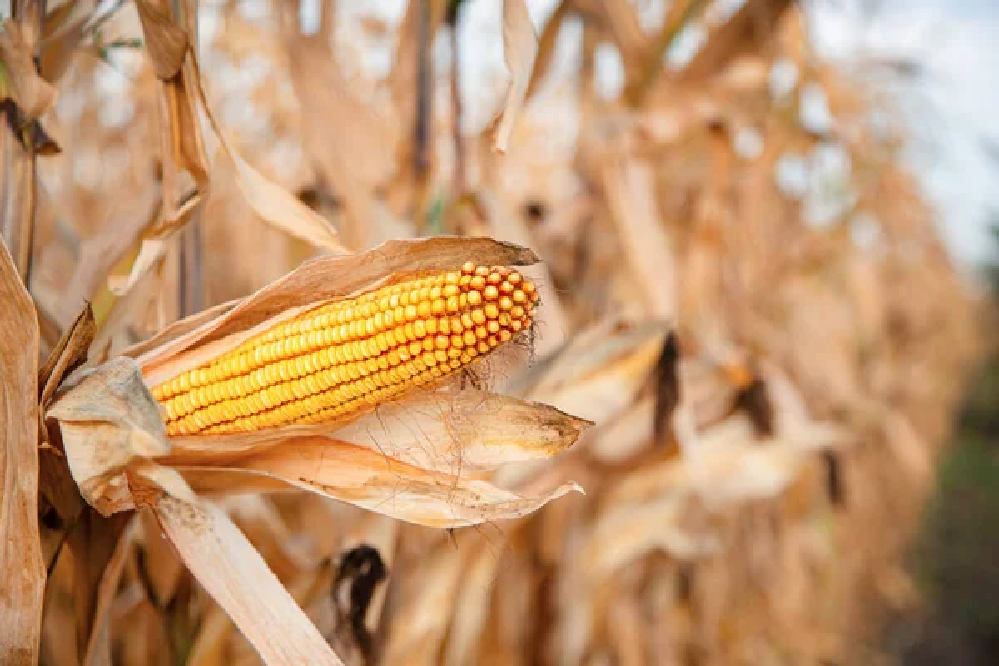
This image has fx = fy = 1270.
A gripper closing on the corn cob at (352,353) needs an opening of about 4 centimeters.
The length of the brown leaf at (318,290) is about 18 centimeters.
From where the picture was taken, the brown leaf at (318,290) is about 56 centimeters away.
A gripper closing on the curled leaf at (109,430) needs an opening of about 5 centimeters.
The maximum extent of the papery husk at (318,458) is roughly 24 centimeters.
